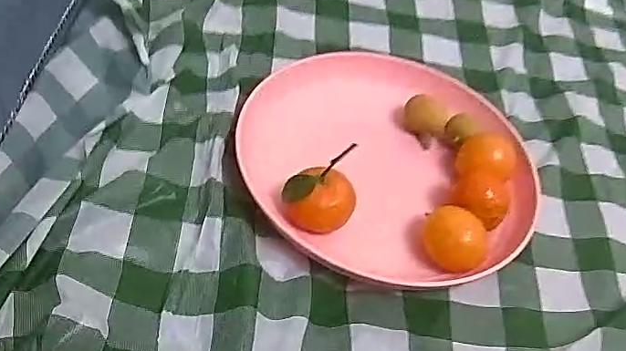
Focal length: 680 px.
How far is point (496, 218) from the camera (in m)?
0.399
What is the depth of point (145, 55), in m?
0.473
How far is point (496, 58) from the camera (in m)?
0.532
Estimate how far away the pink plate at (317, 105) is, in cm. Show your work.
Real span ≈ 19.8 cm
Edges: (237, 120), (536, 220)
Apparent span = √((536 - 237)² + (220 - 120)²) = 315 px
Distance = focal length · real span / apparent span = 680 · 19.8 / 315 = 42.7 cm
